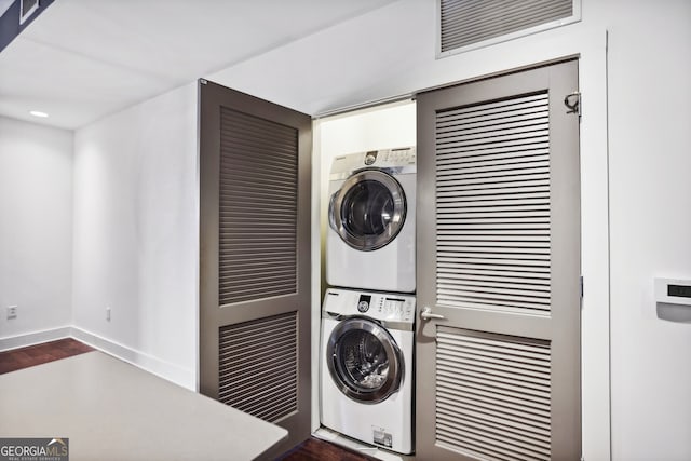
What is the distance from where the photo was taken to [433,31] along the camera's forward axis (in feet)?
6.41

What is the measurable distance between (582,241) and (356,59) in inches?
58.5

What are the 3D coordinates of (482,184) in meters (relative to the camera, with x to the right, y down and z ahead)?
(0.63, -0.21, 1.83)

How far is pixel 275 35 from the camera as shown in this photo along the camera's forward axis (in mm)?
2420

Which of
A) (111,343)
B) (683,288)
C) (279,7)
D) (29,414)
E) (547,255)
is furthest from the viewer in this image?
(111,343)

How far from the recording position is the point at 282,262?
2.29 meters

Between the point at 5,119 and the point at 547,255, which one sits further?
the point at 5,119

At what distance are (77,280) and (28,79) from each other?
2.23 m

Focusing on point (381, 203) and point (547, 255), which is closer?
point (547, 255)

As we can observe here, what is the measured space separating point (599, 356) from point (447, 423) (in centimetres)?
77

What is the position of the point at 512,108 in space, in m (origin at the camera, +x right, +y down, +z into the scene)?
(0.73, -0.53, 1.74)

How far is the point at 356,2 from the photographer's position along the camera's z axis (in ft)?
6.86

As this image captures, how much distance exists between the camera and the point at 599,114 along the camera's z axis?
60.4 inches

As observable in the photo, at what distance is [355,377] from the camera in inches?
95.2

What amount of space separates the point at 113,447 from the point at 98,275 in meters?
3.80

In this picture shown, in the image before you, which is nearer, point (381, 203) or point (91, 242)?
point (381, 203)

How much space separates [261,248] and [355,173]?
0.77 m

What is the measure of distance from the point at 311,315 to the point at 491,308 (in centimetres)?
112

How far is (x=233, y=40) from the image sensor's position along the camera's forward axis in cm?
247

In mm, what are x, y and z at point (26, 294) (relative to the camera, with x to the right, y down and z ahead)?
(-3258, 651, 4051)

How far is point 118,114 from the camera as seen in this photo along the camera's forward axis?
3.80m

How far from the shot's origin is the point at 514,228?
5.71 feet

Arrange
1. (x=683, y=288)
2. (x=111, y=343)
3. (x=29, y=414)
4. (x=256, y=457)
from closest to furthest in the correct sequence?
(x=256, y=457) < (x=29, y=414) < (x=683, y=288) < (x=111, y=343)
